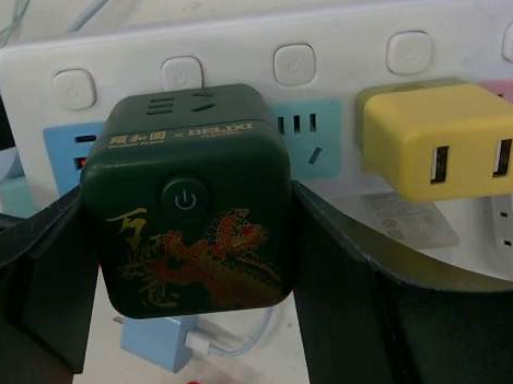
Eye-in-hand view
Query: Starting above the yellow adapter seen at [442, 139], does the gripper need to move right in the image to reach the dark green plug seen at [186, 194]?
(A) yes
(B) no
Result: B
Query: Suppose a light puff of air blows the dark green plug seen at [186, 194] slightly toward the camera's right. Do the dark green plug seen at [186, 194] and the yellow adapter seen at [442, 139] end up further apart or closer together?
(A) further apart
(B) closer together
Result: B
